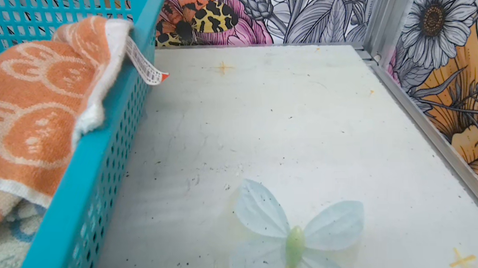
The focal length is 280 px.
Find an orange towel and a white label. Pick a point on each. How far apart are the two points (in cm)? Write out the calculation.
Orange towel: pixel (5, 112), depth ≈ 18.0 cm
White label: pixel (142, 62), depth ≈ 16.7 cm
Gap across the image ≈ 9.5 cm
Depth gap = 18.0 - 16.7 = 1.3 cm
Straight-line distance = sqrt(gap across the image^2 + depth gap^2) = sqrt(9.5^2 + 1.3^2) = 9.6 cm
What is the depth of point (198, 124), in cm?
29.2
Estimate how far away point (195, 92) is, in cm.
32.9
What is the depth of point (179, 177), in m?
0.245
